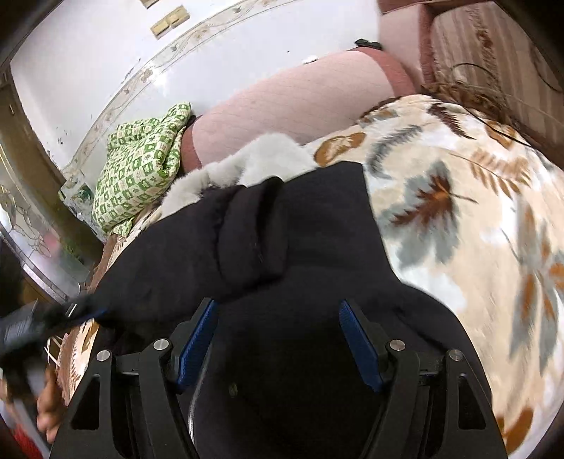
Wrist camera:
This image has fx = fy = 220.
### Which has more distance from the camera: the point near [138, 169] or pixel [406, 96]?
point near [138, 169]

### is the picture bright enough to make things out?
yes, the room is well lit and most things are easy to see, though the dark fabric shows little detail.

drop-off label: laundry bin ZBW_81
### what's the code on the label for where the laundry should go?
the code is ZBW_81.

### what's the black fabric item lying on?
it's lying on a bed with leaf-print bedding.

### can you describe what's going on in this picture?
it's a tilted, wide-angle view of a bedroom, with black gripper fingers with blue parts in the foreground. a black fabric item is spread on a bed with a leaf-patterned cover, and a fluffy white item is just behind it. a green and white pillow and a pinkish padded headboard are further back.

